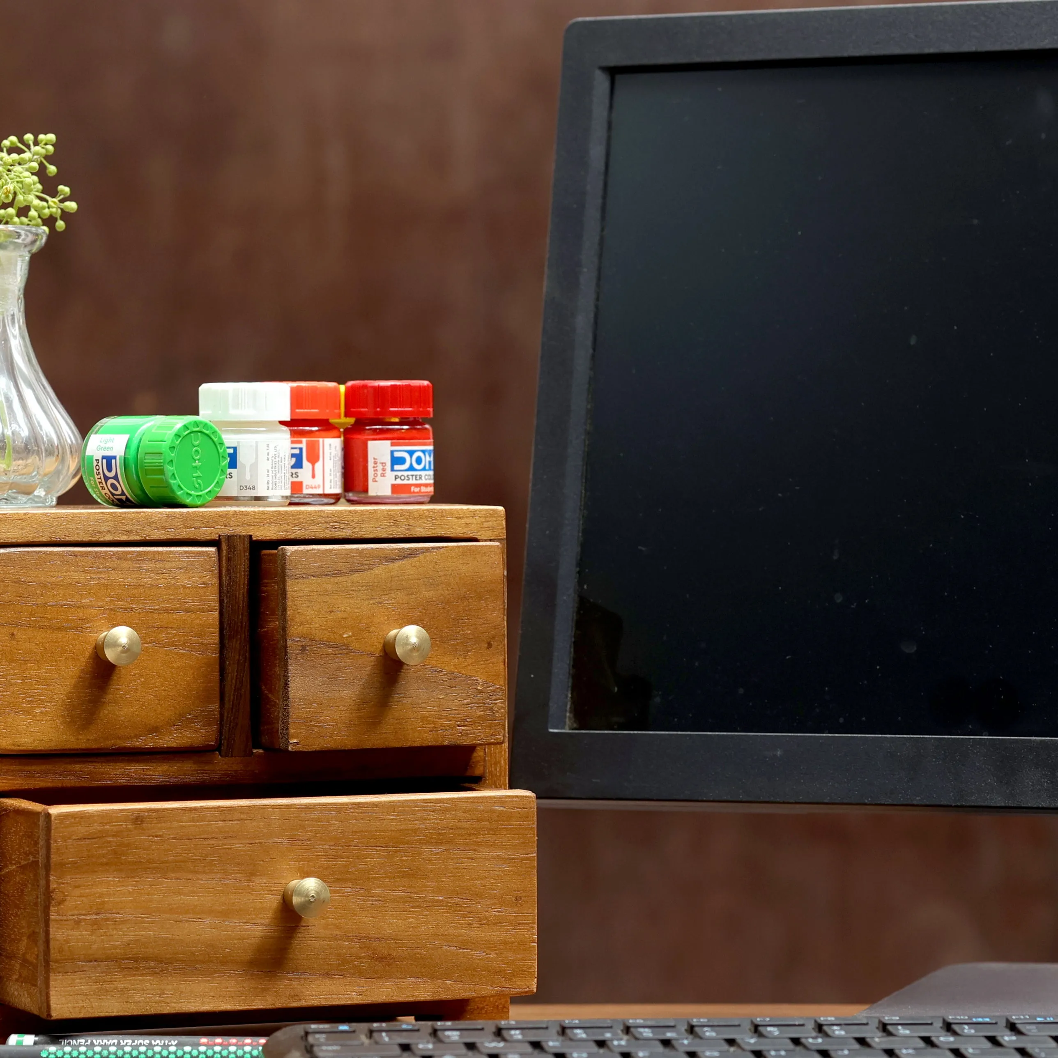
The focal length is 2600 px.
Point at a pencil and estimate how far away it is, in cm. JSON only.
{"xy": [107, 1054], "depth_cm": 89.6}
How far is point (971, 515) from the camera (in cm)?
99.9
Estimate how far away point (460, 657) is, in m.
0.987
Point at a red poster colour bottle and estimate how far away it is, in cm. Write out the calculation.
Pixel: (387, 442)
Edges: (387, 382), (388, 503)
Size in pixels = sqrt((388 - 387)^2 + (503 - 382)^2) = 121 px
Actual size ≈ 4.8 cm
Distance = focal length * actual size / size in pixels = 2600 * 4.8 / 121 = 103.1 cm
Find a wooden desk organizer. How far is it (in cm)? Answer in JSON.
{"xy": [193, 764], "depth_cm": 96.7}
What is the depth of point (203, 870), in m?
0.923
